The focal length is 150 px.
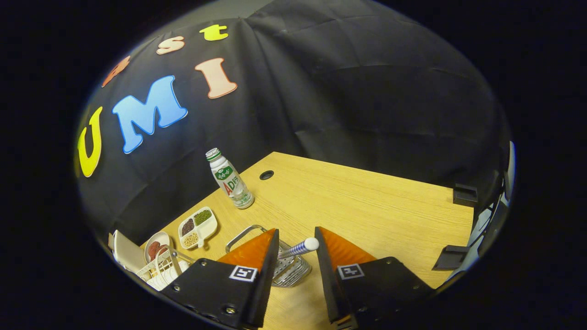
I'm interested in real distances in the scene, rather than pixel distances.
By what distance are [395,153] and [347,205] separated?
1.548 ft

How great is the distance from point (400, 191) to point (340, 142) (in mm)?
511

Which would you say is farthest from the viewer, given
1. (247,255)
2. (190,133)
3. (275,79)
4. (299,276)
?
(275,79)

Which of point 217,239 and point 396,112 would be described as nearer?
point 217,239

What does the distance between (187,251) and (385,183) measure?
0.57m

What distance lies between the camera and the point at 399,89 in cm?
39.0

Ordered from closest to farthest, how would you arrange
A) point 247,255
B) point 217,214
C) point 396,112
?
point 247,255
point 217,214
point 396,112

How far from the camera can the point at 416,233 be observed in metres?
0.18

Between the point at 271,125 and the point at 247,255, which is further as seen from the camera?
the point at 271,125

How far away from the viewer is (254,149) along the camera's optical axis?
2.556 ft

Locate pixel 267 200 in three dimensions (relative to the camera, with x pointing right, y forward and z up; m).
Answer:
(-0.085, 0.402, -0.095)

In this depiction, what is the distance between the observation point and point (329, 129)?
0.74m

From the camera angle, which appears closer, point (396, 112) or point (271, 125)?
point (396, 112)

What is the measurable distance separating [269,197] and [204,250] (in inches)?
9.96

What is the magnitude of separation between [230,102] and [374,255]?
85.8cm

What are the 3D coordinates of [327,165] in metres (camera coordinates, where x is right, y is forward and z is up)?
(0.100, 0.494, 0.022)

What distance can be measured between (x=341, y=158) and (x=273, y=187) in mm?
487

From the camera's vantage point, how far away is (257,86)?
714mm

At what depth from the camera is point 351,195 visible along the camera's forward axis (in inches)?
13.24

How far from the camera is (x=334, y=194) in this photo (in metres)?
0.36

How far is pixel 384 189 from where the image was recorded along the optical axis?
318mm

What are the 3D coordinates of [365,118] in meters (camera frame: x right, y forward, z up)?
(0.306, 0.592, 0.270)

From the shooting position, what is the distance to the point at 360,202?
30.9 centimetres
